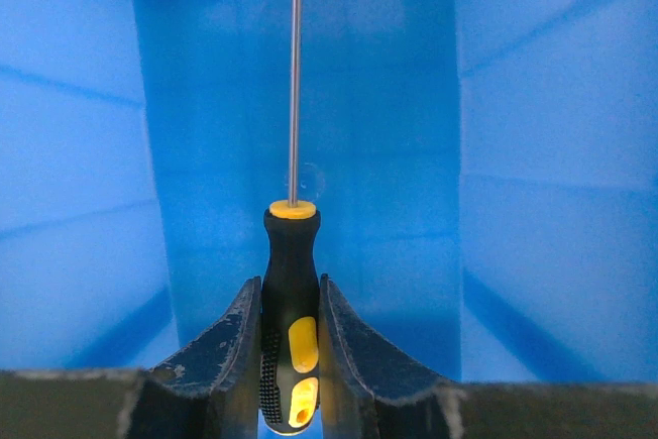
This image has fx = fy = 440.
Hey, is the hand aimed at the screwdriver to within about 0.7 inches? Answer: no
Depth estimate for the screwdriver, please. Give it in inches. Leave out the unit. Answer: 4.9
